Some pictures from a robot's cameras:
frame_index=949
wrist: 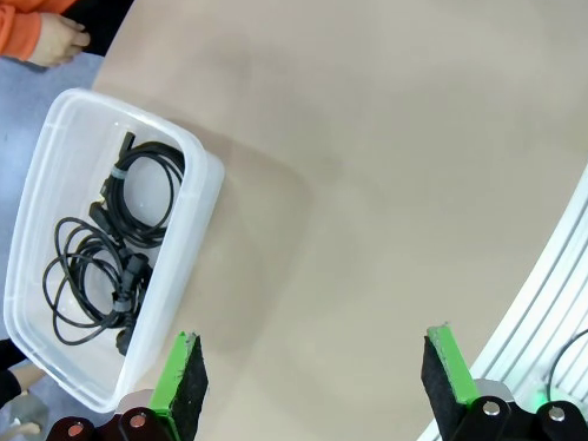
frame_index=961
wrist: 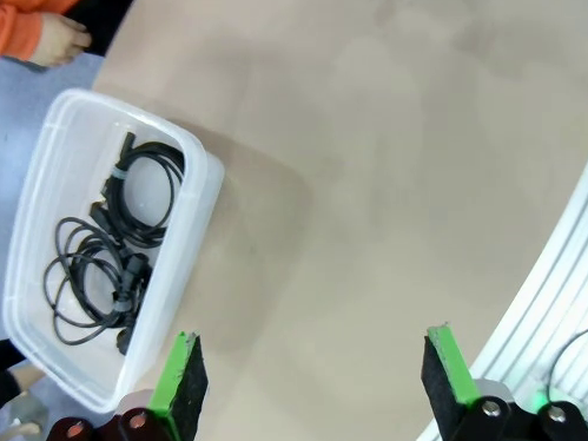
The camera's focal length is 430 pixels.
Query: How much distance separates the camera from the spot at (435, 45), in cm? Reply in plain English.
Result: Roughly 41.9 centimetres.
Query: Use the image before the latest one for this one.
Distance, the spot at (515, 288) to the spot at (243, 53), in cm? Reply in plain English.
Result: Roughly 40.5 centimetres.
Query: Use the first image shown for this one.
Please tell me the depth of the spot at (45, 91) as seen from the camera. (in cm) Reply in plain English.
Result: The camera is 166.9 centimetres from the spot at (45, 91).
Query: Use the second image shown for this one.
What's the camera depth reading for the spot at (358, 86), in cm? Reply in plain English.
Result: It's 44.3 centimetres away.
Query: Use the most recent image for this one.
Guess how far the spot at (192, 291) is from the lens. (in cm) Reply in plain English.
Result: Close to 51.0 centimetres.
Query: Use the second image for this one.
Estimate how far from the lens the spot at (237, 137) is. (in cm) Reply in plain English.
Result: Estimated at 48.2 centimetres.
